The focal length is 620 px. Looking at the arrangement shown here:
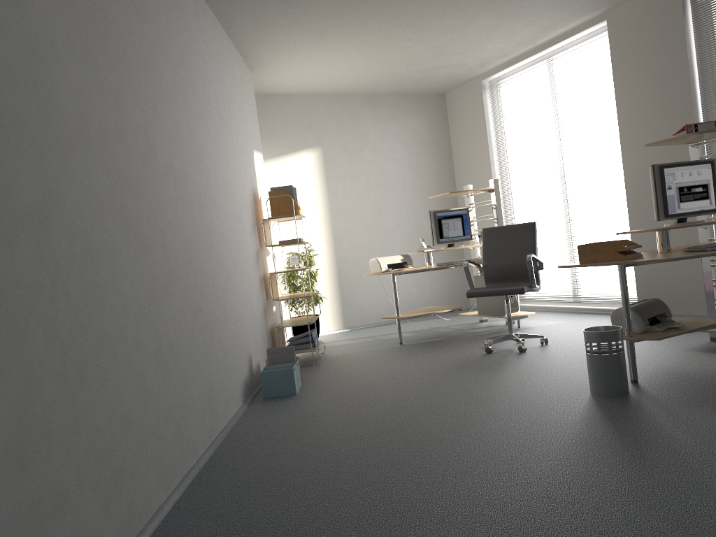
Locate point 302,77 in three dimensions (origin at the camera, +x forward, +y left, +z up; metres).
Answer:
(6.96, 0.62, 2.15)

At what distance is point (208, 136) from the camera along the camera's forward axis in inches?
167

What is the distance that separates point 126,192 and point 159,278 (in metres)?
0.46

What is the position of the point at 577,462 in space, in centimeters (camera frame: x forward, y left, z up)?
(257, -91, -81)

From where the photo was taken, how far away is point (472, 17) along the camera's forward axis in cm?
573

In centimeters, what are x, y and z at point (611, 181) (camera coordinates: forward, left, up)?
(634, -259, 89)

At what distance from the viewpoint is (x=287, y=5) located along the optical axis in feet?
16.2

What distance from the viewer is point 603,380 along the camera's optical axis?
11.4ft

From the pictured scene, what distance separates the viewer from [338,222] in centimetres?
783

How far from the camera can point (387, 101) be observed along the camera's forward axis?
8190 mm

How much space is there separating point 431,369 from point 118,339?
2898 mm

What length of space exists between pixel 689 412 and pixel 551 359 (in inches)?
63.3

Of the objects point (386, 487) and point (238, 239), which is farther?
point (238, 239)

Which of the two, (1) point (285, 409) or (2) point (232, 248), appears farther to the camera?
(2) point (232, 248)

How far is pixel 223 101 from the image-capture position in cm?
489

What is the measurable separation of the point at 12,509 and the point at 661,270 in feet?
18.8

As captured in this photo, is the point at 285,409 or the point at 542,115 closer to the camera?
the point at 285,409

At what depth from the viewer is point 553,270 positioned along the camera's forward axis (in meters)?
7.24

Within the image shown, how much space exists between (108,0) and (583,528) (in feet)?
9.17

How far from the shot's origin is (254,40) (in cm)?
562

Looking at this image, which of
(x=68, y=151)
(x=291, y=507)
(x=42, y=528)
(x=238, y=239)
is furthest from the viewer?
(x=238, y=239)

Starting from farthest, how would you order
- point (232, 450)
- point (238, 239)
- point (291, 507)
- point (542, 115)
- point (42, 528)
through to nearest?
1. point (542, 115)
2. point (238, 239)
3. point (232, 450)
4. point (291, 507)
5. point (42, 528)

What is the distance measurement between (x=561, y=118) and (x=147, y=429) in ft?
19.5
